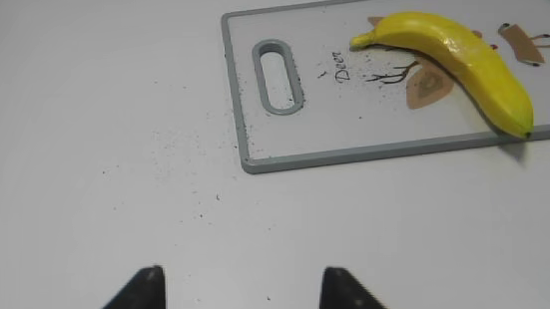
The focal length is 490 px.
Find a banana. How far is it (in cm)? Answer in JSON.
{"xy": [431, 34], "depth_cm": 46.7}
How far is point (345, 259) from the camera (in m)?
0.367
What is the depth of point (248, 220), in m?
0.393
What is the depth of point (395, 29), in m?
0.484
